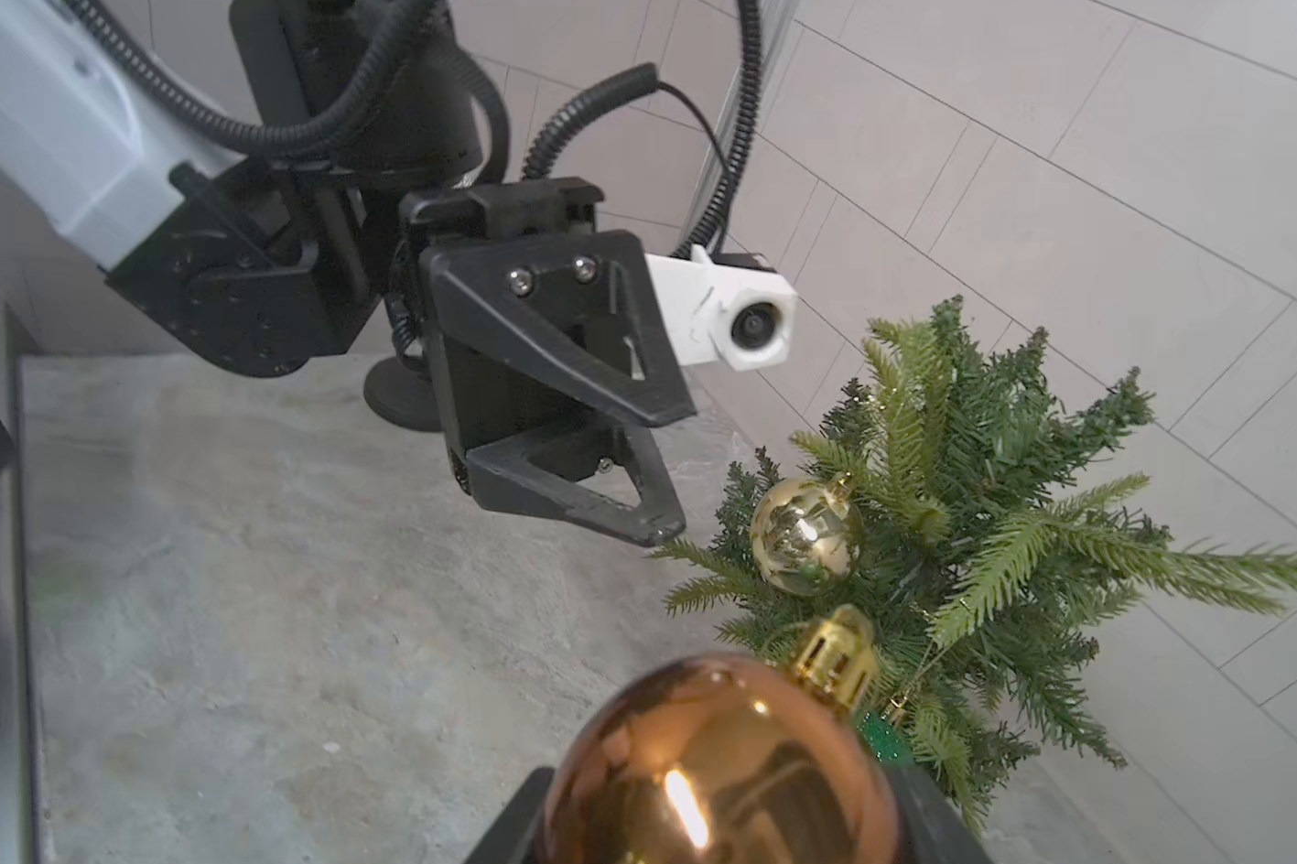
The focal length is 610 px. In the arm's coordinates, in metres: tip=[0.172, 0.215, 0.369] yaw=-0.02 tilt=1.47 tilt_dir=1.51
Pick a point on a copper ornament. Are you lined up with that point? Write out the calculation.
Copper ornament: at (716, 811)
Where the gripper would land if lowered vertically: (723, 794)
Offset right in the image ≈ -0.010 m
Offset up in the image ≈ -0.014 m
Image right, in the arm's axes = (cos(yaw), sin(yaw)) = (cos(-0.02), sin(-0.02)) = (1.000, -0.020)
Image up, in the arm's axes = (-sin(yaw), cos(yaw)) = (0.020, 1.000)
Move = offset right × image right + offset up × image up = -0.010 × (1.000, -0.020) + (-0.014) × (0.020, 1.000) = (-0.010, -0.014) m
New position = tip + move = (0.172, 0.215) + (-0.010, -0.014) = (0.162, 0.201) m
Length of the move = √((-0.010)² + (-0.014)²) = 0.017 m
Lined up (within 0.02 m)? 0.017 < 0.02, so yes
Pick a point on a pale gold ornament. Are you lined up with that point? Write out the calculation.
Pale gold ornament: at (806, 537)
Where the gripper would land if lowered vertically: (723, 794)
Offset right in the image ≈ 0.075 m
Offset up in the image ≈ 0.174 m
Image right, in the arm's axes = (cos(yaw), sin(yaw)) = (cos(-0.02), sin(-0.02)) = (1.000, -0.020)
Image up, in the arm's axes = (-sin(yaw), cos(yaw)) = (0.020, 1.000)
Move = offset right × image right + offset up × image up = 0.075 × (1.000, -0.020) + 0.174 × (0.020, 1.000) = (0.078, 0.172) m
New position = tip + move = (0.172, 0.215) + (0.078, 0.172) = (0.250, 0.387) m
Length of the move = √(0.078² + 0.172²) = 0.189 m
Lined up (within 0.02 m)? 0.189 ≥ 0.02, so no
